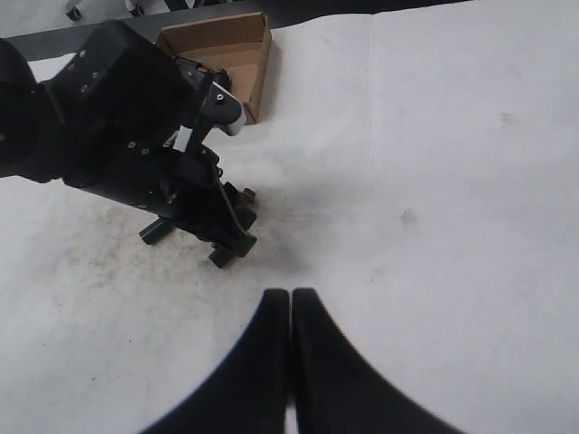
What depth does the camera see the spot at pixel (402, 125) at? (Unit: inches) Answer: About 19.4in.
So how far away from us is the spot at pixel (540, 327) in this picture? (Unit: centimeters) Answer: About 37.1cm.
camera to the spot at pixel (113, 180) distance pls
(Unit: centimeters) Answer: About 29.9cm.
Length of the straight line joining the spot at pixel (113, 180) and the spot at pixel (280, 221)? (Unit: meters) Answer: About 0.213m.
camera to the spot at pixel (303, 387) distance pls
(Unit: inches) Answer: About 3.4in.
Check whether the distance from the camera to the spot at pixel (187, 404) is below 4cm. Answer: No.
